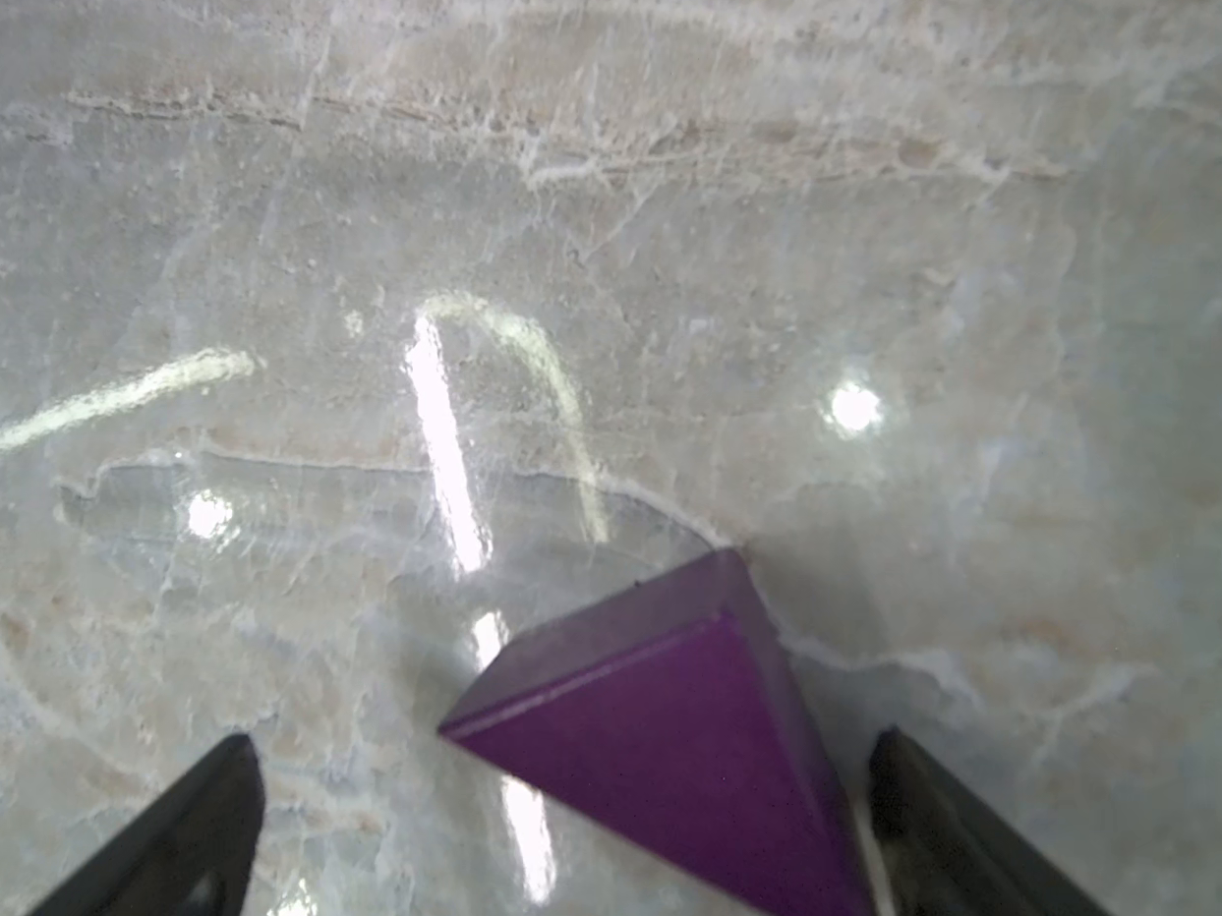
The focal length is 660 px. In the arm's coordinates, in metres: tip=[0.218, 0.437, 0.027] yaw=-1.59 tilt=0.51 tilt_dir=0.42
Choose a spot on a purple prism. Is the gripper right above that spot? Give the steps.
Purple prism: at (640, 709)
Spot straight below the gripper: (580, 769)
Error right in the image ≈ 0.010 m
Error up in the image ≈ 0.016 m
Image right, in the arm's axes = (cos(yaw), sin(yaw)) = (cos(-1.59), sin(-1.59)) = (-0.019, -1.000)
Image up, in the arm's axes = (-sin(yaw), cos(yaw)) = (1.000, -0.019)
Move = error right × image right + error up × image up = 0.010 × (-0.019, -1.000) + 0.016 × (1.000, -0.019) = (0.016, -0.010) m
New position = tip + move = (0.218, 0.437) + (0.016, -0.010) = (0.234, 0.427) m
Length of the move = √(0.016² + (-0.010)²) = 0.019 m
Lined up (within 0.02 m)? 0.019 < 0.02, so yes
